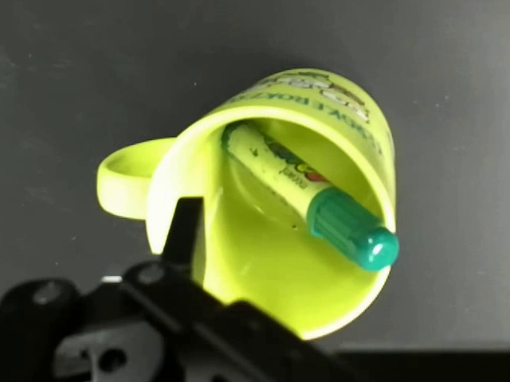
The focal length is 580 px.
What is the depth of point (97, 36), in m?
0.299
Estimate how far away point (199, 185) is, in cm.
24.6
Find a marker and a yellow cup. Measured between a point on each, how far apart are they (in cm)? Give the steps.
Marker: at (343, 223), depth ≈ 18.7 cm
Yellow cup: at (272, 267), depth ≈ 25.3 cm
Gap across the image ≈ 3.4 cm
Depth gap = 25.3 − 18.7 = 6.6 cm
Straight-line distance = √(gap across the image² + depth gap²) = √(3.4² + 6.6²) = 7.4 cm
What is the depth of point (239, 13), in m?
0.279
